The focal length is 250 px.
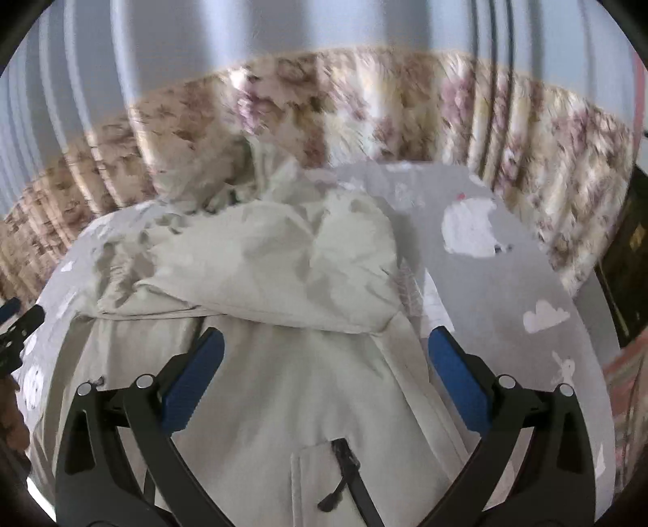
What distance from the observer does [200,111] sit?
0.458 m

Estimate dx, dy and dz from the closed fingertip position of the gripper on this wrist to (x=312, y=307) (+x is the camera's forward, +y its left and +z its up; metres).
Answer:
(0.078, 0.011, -0.004)

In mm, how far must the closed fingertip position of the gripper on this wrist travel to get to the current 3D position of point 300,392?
88

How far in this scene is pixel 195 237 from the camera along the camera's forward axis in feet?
0.937

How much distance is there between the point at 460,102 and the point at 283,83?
36.7cm

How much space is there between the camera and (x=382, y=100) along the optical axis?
0.411 m

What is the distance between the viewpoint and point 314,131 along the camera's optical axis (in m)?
0.543

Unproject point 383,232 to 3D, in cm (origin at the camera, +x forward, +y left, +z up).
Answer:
(24.2, -5.8, 2.6)

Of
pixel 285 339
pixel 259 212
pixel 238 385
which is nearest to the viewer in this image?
pixel 238 385

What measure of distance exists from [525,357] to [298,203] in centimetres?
33.9

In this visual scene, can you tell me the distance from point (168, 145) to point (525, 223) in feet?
3.183

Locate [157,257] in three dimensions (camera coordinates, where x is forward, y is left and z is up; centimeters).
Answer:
(29.4, 23.3, 0.2)

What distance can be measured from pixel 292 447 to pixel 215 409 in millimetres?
69

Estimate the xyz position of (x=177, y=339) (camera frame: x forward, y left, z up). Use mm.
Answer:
(216, 152, -83)

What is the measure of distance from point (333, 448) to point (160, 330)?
8.38 inches

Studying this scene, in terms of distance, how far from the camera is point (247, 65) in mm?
364

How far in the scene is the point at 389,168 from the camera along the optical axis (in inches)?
17.16

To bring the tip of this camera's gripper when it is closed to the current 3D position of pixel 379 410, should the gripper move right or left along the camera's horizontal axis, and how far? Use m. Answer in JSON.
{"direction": "right", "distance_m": 0.041}

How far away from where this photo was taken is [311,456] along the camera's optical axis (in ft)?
0.458

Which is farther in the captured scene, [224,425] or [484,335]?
[484,335]

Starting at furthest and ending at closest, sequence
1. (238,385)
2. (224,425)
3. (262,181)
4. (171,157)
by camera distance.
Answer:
(171,157)
(262,181)
(238,385)
(224,425)

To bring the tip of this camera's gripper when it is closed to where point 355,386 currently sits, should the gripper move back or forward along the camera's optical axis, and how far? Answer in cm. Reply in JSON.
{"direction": "forward", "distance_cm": 4.9}

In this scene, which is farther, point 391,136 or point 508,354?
point 391,136

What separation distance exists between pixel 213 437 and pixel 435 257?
28.4 cm

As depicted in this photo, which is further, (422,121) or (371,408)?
(422,121)

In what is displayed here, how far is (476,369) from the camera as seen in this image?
7.1 centimetres

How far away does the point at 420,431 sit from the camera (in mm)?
144
